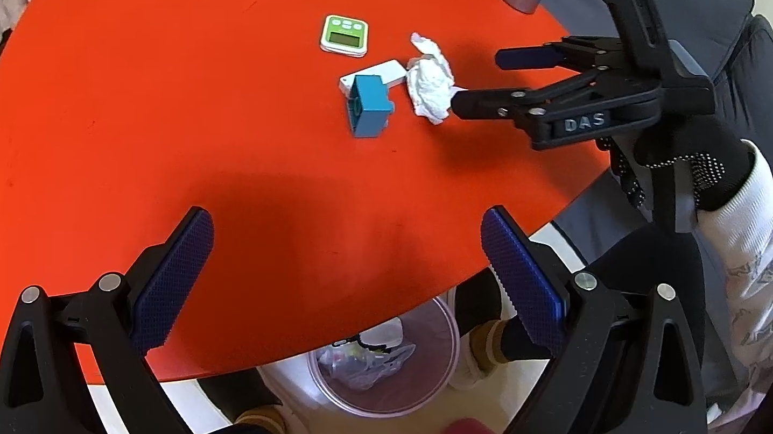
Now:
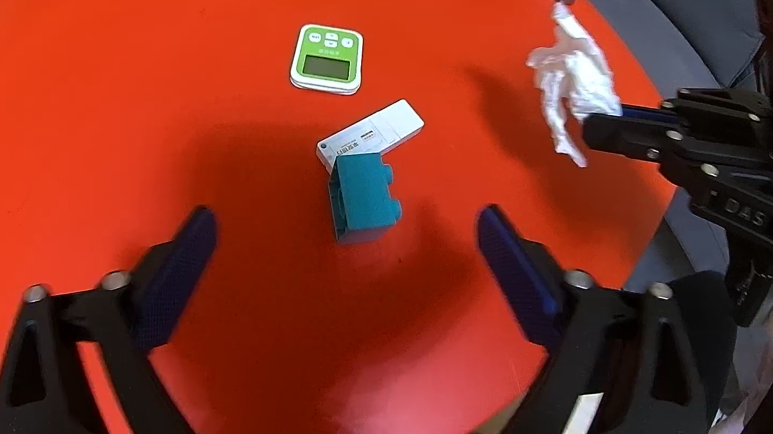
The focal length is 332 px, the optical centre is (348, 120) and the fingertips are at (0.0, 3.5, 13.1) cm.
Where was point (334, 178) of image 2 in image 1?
[352, 93]
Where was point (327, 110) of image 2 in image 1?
[345, 63]
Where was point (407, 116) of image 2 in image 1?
[398, 68]
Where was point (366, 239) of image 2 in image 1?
[374, 127]
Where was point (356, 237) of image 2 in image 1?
[366, 125]
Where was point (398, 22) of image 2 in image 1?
[392, 18]
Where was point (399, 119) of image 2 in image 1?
[393, 69]
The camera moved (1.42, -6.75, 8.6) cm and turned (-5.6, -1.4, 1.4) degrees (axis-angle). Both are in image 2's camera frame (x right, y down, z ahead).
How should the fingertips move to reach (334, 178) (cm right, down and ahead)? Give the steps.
Same point in image 1: (352, 93)
Lens distortion: small
With the camera's turn undone = (352, 93) rotated by (5.6, 1.4, -1.4) degrees = (359, 60)
Shift in y = 60 − 178 = -118 px
Pixels from centre = 60 − 120 = -60 px
Depth = (focal length × move down − pixels from centre × move ahead) ÷ shift = (332 × (-6.75) − (-60) × 8.6) ÷ (-118) = (-2241 − (-516)) ÷ (-118) = -1725 ÷ (-118) = 14.6 cm
Right of the camera = (x − centre x) × depth ÷ focal length = (334 − 348) × 14.6 ÷ 332 = -0.6 cm
Down from the camera = (y − centre y) × depth ÷ focal length = (178 − 120) × 14.6 ÷ 332 = 2.6 cm
Offset = (right, down, depth) − fingertips = (-0.6, 2.6, 14.6) − (0.0, 3.5, 13.1) = (-0.6, -0.9, 1.5) cm
Between the fingers? no
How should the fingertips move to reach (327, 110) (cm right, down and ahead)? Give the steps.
Same point in image 1: (345, 63)
Lens distortion: small
With the camera's turn undone = (345, 63) rotated by (5.6, 1.4, -1.4) degrees = (351, 29)
Shift in y = 29 − 110 = -81 px
Pixels from centre = 29 − 120 = -91 px
Depth = (focal length × move down − pixels from centre × move ahead) ÷ shift = (332 × (-6.75) − (-91) × 8.6) ÷ (-81) = (-2241 − (-782.6)) ÷ (-81) = -1458.4 ÷ (-81) = 18.0 cm
Right of the camera = (x − centre x) × depth ÷ focal length = (327 − 348) × 18.0 ÷ 332 = -1.1 cm
Down from the camera = (y − centre y) × depth ÷ focal length = (110 − 120) × 18.0 ÷ 332 = -0.5 cm
Offset = (right, down, depth) − fingertips = (-1.1, -0.5, 18.0) − (0.0, 3.5, 13.1) = (-1.1, -4.0, 4.9) cm
Between the fingers? no
